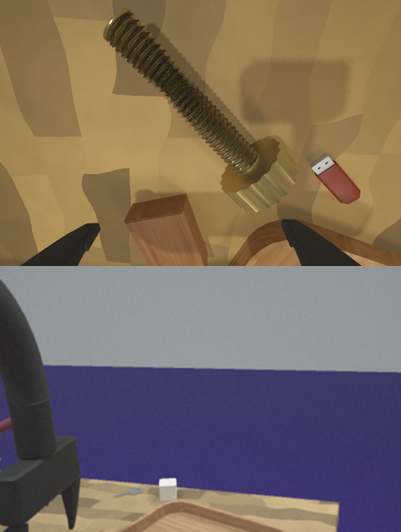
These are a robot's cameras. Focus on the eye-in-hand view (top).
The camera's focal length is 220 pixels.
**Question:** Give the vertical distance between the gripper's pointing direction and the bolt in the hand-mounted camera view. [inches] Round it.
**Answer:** The gripper-frame vertical offset from the gripper line to the bolt comes out to 1 inch up.

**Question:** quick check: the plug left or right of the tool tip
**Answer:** Compared with the jaws, the plug is off to the right.

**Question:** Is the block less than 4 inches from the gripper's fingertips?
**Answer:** Yes

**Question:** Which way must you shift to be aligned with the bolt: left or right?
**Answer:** Aligning the TCP with the bolt requires a shift to the right.

